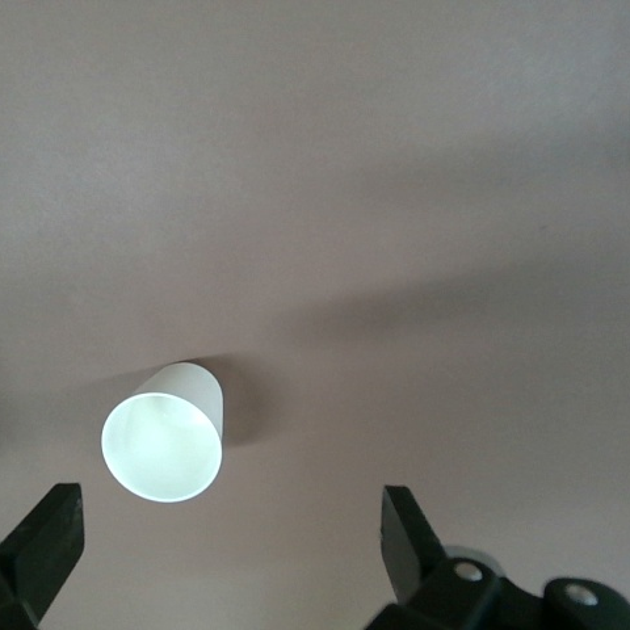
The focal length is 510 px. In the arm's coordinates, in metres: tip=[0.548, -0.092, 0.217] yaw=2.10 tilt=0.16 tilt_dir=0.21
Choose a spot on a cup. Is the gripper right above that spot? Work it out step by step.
Cup: at (162, 433)
Going straight down, the gripper lands at: (265, 331)
Gap right in the picture ≈ -0.080 m
Gap up in the picture ≈ -0.075 m
Picture right, in the arm's axes = (cos(yaw), sin(yaw)) = (cos(2.10), sin(2.10)) = (-0.505, 0.863)
Picture up, in the arm's axes = (-sin(yaw), cos(yaw)) = (-0.863, -0.505)
Move = gap right × picture right + gap up × picture up = -0.080 × (-0.505, 0.863) + (-0.075) × (-0.863, -0.505) = (0.105, -0.031) m
New position = tip + move = (0.548, -0.092) + (0.105, -0.031) = (0.653, -0.123) m
Distance to move = √(0.105² + (-0.031)²) = 0.109 m
Lined up (within 0.02 m)? 0.109 ≥ 0.02, so no
